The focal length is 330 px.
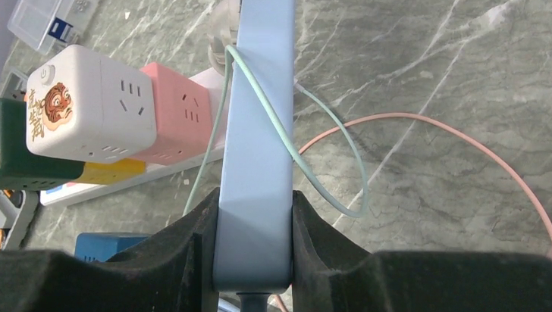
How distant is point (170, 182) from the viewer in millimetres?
334

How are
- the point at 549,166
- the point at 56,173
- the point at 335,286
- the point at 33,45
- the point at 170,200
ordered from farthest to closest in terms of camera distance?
the point at 33,45 → the point at 170,200 → the point at 56,173 → the point at 549,166 → the point at 335,286

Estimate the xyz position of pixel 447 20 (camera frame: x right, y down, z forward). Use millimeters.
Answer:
(123, -97, 236)

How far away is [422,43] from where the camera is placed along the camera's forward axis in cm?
24.2

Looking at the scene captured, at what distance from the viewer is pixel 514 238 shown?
0.196 m

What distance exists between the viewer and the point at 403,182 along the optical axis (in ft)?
0.758

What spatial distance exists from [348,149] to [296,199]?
13.7cm

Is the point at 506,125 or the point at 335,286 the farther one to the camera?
the point at 506,125

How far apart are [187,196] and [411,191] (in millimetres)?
204

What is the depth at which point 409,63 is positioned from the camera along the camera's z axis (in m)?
0.244

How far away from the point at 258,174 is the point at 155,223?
0.818ft

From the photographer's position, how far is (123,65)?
0.694 feet

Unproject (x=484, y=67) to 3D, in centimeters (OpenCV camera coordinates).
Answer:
(13.9, -5.9, 22.0)

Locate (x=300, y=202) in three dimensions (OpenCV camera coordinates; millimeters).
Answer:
(9, 17, 123)

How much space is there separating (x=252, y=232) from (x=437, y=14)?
0.221 meters

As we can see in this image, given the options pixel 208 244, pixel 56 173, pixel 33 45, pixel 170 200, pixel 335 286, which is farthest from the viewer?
pixel 33 45

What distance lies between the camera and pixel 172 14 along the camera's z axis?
0.383 meters

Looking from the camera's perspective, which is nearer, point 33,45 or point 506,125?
point 506,125

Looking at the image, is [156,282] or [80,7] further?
[80,7]

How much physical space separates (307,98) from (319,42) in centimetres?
5.1

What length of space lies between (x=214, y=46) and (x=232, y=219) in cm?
11.8

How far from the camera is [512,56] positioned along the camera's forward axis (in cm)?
21.3

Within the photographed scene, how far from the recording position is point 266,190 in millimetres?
121
